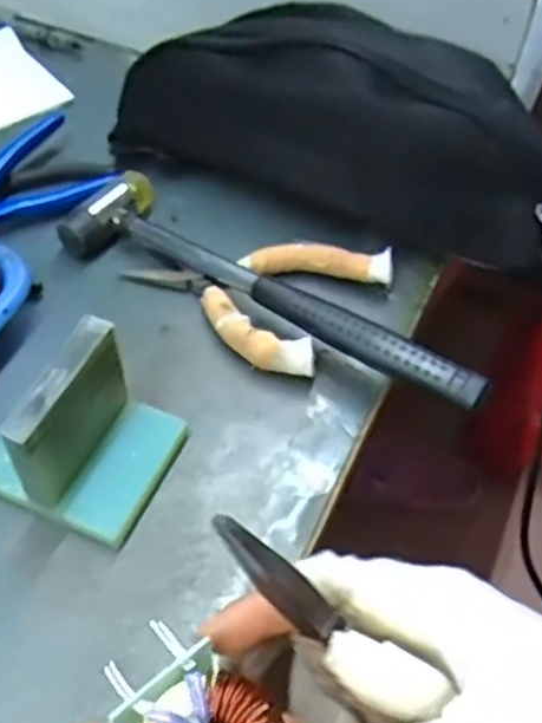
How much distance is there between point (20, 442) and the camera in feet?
0.953

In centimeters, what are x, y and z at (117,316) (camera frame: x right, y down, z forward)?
(-8.4, -2.5, 41.7)

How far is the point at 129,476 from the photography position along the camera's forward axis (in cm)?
34.0

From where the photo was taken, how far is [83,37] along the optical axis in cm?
59.6

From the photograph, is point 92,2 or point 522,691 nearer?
point 522,691

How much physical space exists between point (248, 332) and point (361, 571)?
0.169m

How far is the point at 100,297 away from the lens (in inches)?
16.77

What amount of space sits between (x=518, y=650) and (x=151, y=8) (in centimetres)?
50.0

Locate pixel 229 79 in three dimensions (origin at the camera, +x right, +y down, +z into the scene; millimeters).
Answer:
(-24, -163, 437)

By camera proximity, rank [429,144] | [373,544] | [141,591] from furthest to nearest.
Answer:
[373,544] → [429,144] → [141,591]

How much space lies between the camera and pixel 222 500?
348 mm

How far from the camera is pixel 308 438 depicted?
1.209 ft

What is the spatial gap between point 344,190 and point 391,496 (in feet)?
2.629

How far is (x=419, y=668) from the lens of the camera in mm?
230

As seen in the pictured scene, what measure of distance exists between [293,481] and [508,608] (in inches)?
5.00

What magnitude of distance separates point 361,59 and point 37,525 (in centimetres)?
28.3

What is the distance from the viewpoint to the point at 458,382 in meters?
0.351

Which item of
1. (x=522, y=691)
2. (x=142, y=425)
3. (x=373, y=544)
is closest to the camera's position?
(x=522, y=691)

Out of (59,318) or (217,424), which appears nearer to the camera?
(217,424)

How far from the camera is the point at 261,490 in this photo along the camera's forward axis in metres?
0.350

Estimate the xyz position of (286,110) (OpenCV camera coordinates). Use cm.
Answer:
(0.9, -14.3, 43.1)

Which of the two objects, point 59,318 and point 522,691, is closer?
point 522,691

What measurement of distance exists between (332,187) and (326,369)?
113 millimetres
